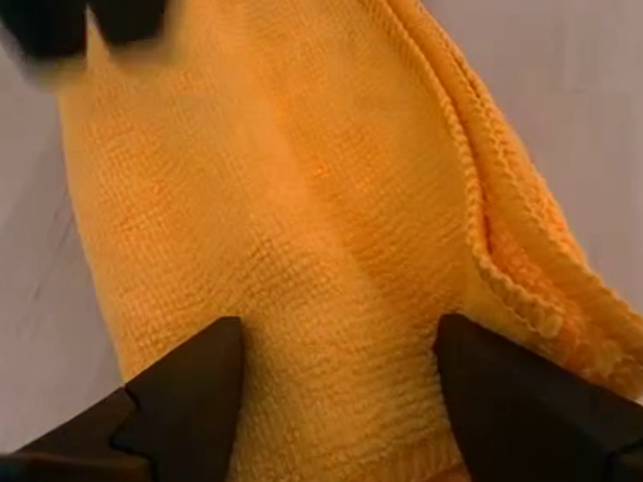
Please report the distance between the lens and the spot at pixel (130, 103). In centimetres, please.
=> Approximately 13.7cm
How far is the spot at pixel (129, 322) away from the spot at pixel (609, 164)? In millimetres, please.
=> Approximately 106mm
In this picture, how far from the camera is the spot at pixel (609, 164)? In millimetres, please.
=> Approximately 119mm
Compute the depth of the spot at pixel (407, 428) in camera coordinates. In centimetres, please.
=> Approximately 9.7cm
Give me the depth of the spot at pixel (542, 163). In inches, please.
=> Approximately 4.8in
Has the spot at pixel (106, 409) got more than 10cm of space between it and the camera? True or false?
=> False
